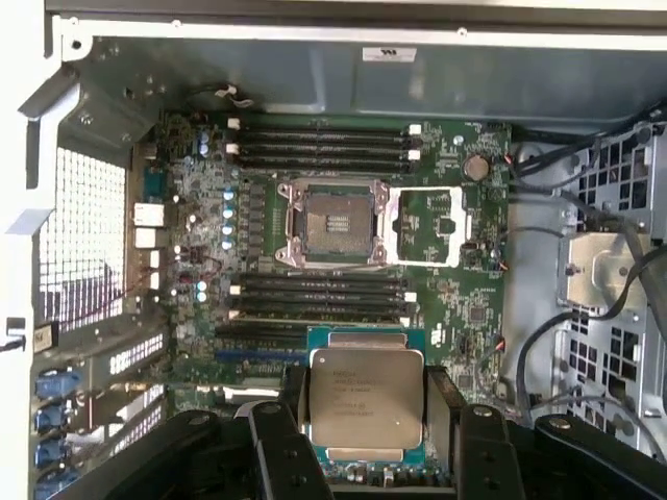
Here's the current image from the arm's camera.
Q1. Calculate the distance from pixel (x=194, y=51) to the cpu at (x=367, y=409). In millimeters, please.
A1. ~215 mm

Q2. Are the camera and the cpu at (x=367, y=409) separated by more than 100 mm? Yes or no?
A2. yes

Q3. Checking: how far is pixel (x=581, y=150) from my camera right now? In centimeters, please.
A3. ~35.4 cm

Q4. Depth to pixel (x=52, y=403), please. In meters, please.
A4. ~0.237 m

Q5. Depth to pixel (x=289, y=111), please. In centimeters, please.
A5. ~34.6 cm

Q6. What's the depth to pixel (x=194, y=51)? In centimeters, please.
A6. ~23.6 cm

